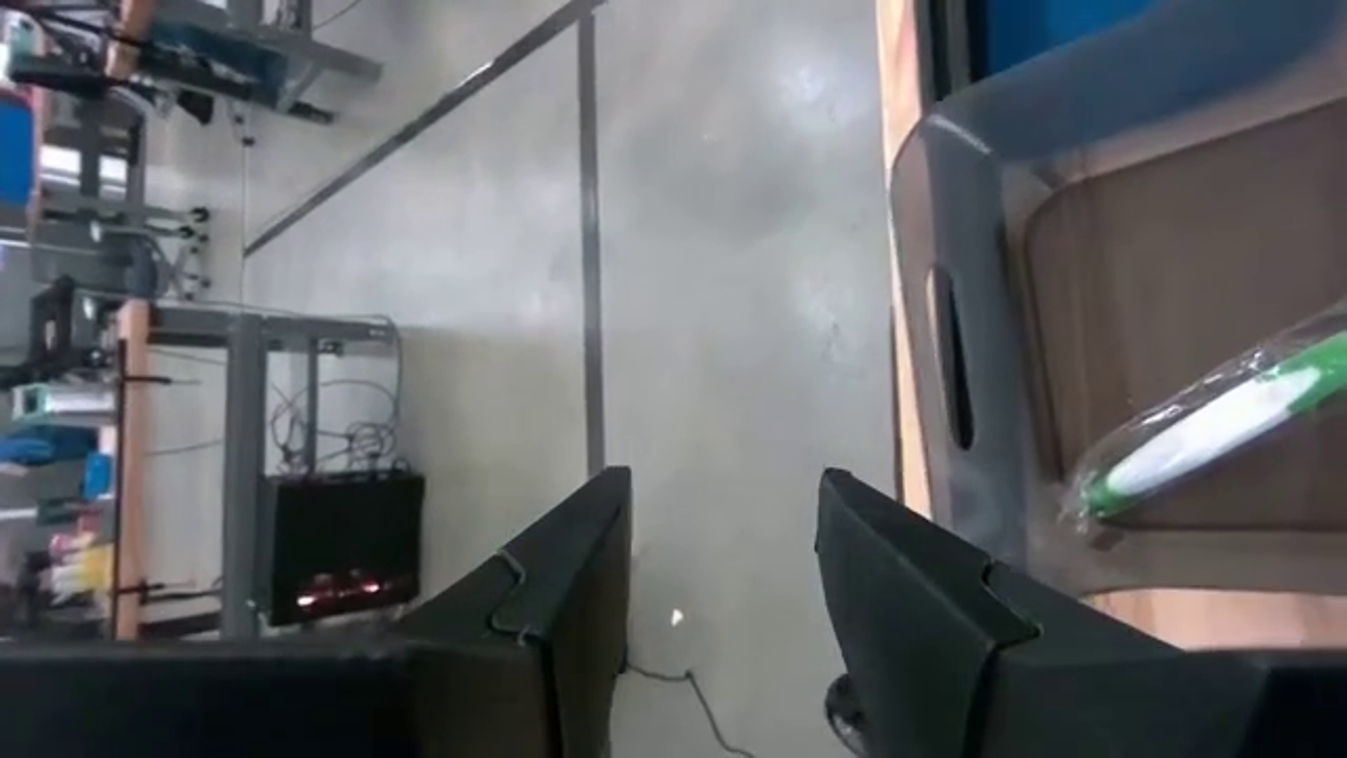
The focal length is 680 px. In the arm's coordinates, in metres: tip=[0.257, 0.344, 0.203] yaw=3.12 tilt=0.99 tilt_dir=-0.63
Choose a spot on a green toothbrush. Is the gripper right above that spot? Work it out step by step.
Green toothbrush: pixel (1200, 430)
Where the gripper would land: (1139, 493)
Gap right in the picture ≈ 0.019 m
Gap up in the picture ≈ 0.018 m
Picture right, in the arm's axes = (cos(yaw), sin(yaw)) = (cos(3.12), sin(3.12)) = (-1.000, 0.022)
Picture up, in the arm's axes = (-sin(yaw), cos(yaw)) = (-0.022, -1.000)
Move = gap right × picture right + gap up × picture up = 0.019 × (-1.000, 0.022) + 0.018 × (-0.022, -1.000) = (-0.019, -0.018) m
New position = tip + move = (0.257, 0.344) + (-0.019, -0.018) = (0.238, 0.326) m
Distance to move = √((-0.019)² + (-0.018)²) = 0.026 m
Lined up (within 0.02 m)? 0.026 ≥ 0.02, so no
